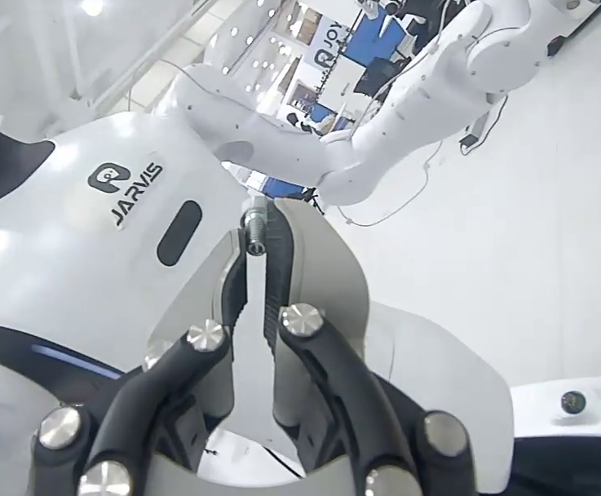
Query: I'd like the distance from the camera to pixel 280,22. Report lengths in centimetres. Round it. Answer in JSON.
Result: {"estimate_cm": 632}
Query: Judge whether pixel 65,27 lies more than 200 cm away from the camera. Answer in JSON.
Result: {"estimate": true}
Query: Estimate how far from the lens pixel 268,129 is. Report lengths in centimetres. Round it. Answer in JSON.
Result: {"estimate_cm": 58}
